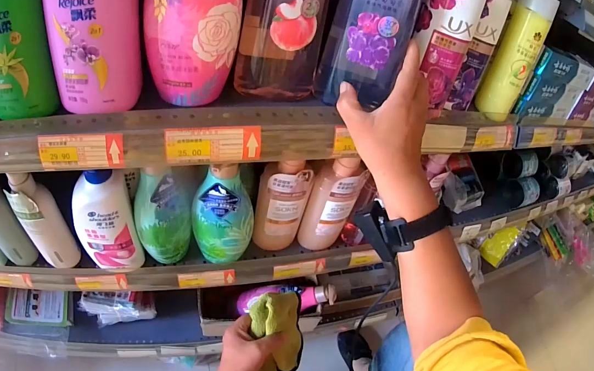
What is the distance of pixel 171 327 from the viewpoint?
672 mm

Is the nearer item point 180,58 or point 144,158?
point 180,58

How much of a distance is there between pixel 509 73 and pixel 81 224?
2.028 ft

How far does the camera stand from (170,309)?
68.1 centimetres

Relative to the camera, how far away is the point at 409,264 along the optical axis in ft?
1.080

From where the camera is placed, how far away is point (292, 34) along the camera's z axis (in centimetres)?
29.6

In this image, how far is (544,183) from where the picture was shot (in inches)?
32.53

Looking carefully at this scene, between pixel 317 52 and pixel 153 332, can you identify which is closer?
pixel 317 52

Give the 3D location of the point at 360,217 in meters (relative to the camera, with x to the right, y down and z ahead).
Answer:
(0.072, 0.037, 0.377)

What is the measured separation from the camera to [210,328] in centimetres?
61.1

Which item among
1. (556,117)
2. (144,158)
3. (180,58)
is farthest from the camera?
(556,117)

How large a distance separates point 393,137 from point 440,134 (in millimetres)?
147

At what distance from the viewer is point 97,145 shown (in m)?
0.278

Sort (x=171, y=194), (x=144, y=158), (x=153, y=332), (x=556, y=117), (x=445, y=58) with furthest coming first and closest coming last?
(x=153, y=332), (x=556, y=117), (x=171, y=194), (x=144, y=158), (x=445, y=58)

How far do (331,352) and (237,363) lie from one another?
1.952 ft

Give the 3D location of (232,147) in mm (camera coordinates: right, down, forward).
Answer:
(-63, -37, 324)

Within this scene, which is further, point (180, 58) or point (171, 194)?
point (171, 194)

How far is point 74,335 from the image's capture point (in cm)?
60.2

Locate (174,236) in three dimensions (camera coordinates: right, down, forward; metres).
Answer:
(-0.181, 0.079, 0.473)

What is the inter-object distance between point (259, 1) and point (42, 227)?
39.1 cm

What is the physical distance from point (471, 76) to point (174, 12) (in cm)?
36.4

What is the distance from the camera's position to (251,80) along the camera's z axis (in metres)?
0.349

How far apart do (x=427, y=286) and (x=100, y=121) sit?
923 mm
